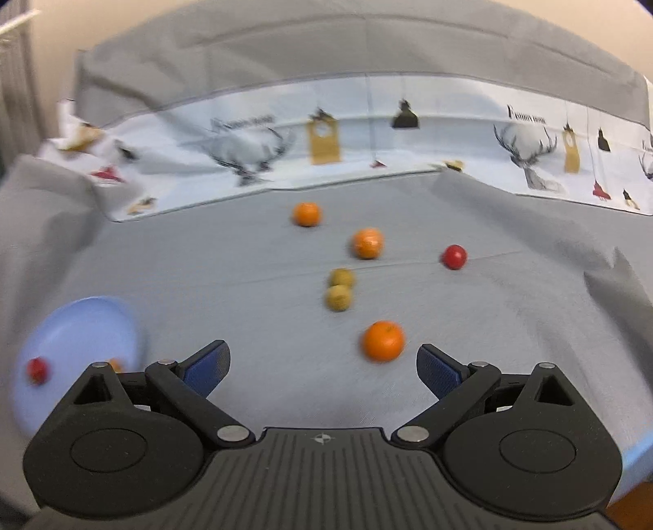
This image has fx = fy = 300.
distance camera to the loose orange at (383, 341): 263 mm
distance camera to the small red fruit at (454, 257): 361 mm
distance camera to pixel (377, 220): 446 mm
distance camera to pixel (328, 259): 388 mm
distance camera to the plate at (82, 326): 290 mm
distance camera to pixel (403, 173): 511 mm
